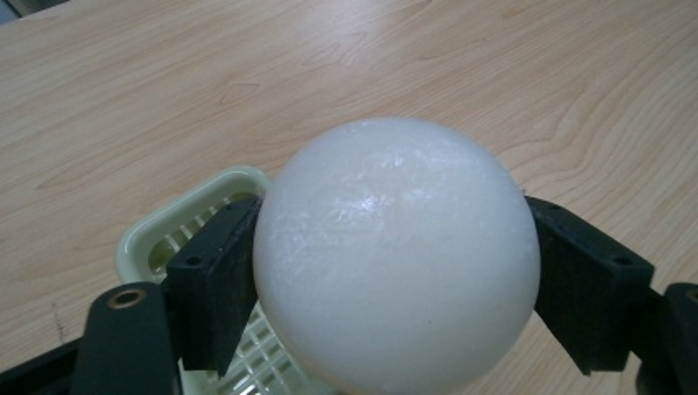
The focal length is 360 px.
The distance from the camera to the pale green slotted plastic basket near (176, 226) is 18.5 centimetres.
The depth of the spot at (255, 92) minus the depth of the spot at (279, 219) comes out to 18.4 centimetres.
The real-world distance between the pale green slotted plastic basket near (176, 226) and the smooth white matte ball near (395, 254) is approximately 15.4 centimetres.
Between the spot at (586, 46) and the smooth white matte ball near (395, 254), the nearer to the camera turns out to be the smooth white matte ball near (395, 254).
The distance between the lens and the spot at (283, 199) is 7.7 centimetres.
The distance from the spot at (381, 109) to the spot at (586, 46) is 17.9 centimetres.
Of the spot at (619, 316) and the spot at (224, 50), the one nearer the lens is the spot at (619, 316).
